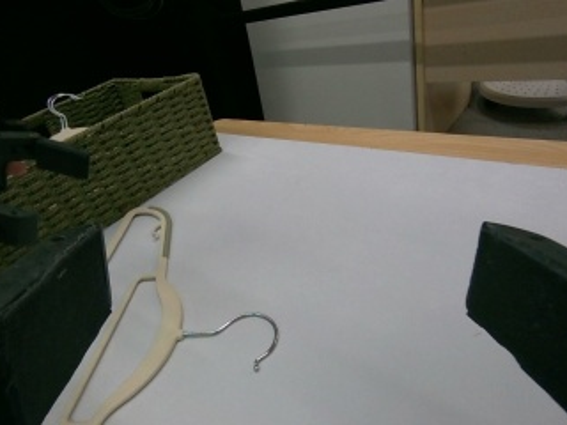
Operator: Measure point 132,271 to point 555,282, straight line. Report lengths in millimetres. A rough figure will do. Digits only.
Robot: 378
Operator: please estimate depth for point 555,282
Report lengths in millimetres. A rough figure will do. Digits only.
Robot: 75
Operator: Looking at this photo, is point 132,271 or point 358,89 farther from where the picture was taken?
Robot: point 358,89
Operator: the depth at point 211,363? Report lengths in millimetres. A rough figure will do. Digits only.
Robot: 276
